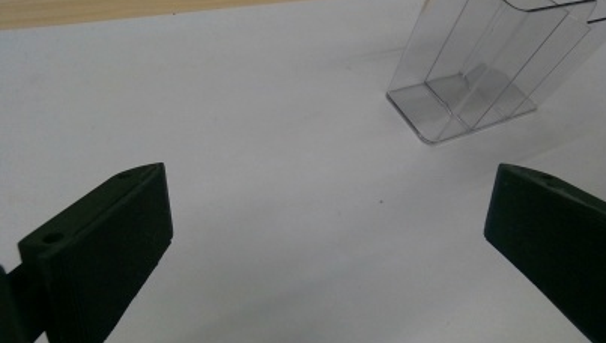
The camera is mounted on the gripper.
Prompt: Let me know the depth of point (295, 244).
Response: 7.1 inches

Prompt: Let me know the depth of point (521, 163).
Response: 9.4 inches

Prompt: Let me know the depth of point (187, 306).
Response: 6.1 inches

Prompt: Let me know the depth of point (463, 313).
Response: 6.7 inches

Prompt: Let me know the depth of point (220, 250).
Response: 6.8 inches

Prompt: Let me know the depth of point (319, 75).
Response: 10.5 inches

